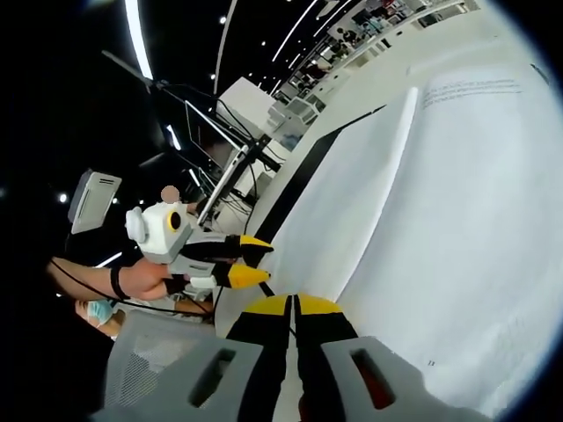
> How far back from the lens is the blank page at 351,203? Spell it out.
sixteen centimetres
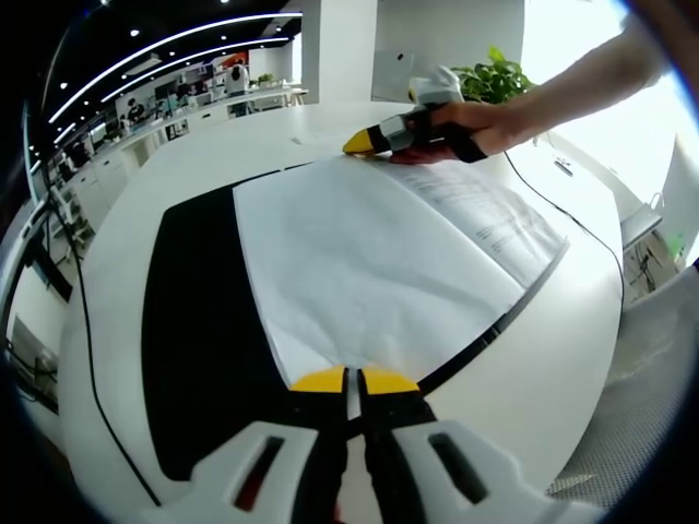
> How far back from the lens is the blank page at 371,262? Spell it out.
eighteen centimetres
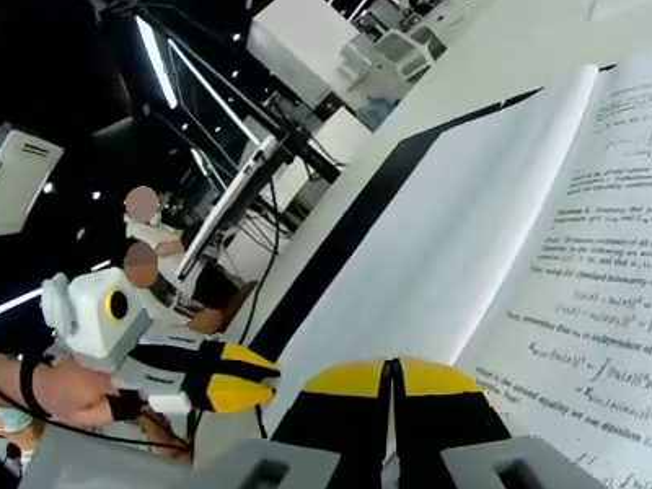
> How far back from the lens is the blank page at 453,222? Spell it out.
eighteen centimetres
